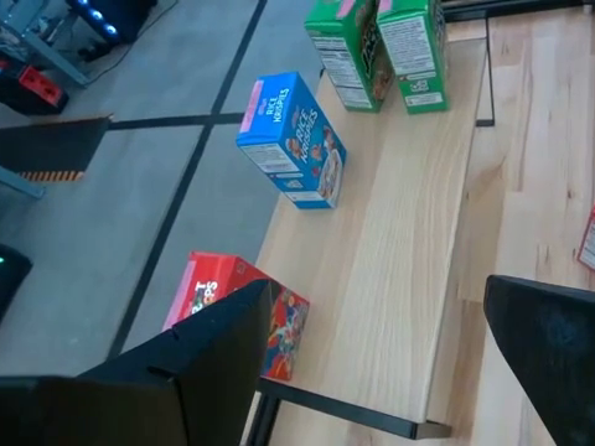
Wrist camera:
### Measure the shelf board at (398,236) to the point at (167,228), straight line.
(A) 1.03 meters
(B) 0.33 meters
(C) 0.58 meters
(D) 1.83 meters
(D)

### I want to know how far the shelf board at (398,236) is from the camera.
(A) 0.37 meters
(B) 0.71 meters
(A)

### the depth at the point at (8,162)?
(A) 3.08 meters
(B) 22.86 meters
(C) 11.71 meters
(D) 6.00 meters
(A)

